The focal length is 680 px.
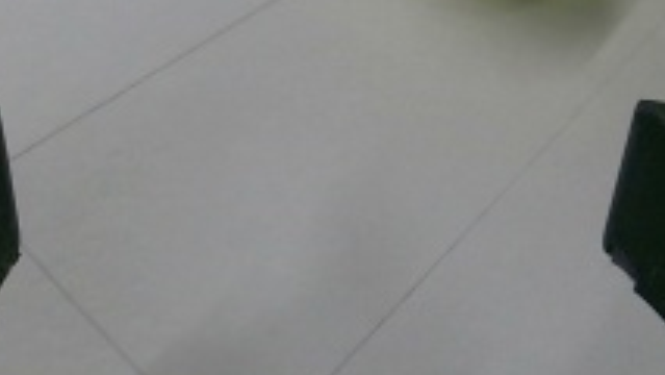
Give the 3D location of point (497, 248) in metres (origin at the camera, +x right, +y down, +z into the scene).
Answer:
(0.039, 0.015, 0.168)

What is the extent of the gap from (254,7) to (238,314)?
0.337 ft

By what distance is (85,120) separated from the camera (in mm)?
167

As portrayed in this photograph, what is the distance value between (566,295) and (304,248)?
62mm

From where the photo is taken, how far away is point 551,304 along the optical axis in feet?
0.529

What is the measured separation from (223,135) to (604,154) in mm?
105

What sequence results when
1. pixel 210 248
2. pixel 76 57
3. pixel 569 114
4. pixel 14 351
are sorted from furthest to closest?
pixel 569 114 > pixel 76 57 > pixel 210 248 > pixel 14 351

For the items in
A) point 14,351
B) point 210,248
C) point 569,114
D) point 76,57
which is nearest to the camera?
point 14,351

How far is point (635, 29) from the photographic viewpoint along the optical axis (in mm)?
233

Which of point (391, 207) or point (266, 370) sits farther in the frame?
point (391, 207)

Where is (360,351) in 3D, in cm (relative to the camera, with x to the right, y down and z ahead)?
(0.6, 3.5, 14.5)

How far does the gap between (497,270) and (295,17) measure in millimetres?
97

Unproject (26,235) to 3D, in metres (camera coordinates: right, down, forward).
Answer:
(-0.068, 0.011, 0.144)

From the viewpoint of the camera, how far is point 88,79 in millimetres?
177

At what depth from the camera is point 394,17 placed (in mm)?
214

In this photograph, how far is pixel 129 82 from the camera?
178mm

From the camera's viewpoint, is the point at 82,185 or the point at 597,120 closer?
the point at 82,185

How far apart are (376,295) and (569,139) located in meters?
0.080

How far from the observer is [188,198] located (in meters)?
0.159

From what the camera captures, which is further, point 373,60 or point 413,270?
point 373,60

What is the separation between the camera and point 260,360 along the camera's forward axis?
13.9cm

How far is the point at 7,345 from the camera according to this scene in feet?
0.423
